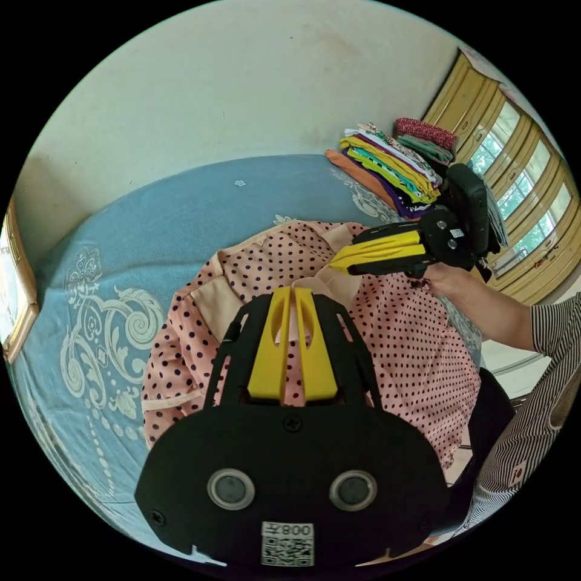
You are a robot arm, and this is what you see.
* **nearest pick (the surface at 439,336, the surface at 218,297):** the surface at 218,297
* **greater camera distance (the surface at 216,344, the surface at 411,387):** the surface at 411,387
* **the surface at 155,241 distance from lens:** 251 mm
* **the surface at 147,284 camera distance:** 220 mm
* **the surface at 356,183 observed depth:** 581 mm
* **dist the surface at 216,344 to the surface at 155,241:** 236 mm
